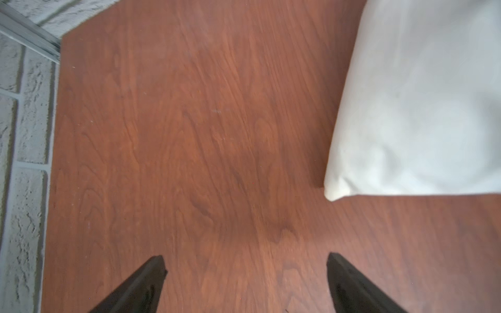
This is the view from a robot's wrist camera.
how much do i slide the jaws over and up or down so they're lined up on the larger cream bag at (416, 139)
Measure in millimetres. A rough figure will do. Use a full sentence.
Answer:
The horizontal and vertical correction to target the larger cream bag is 122 millimetres to the right and 44 millimetres up.
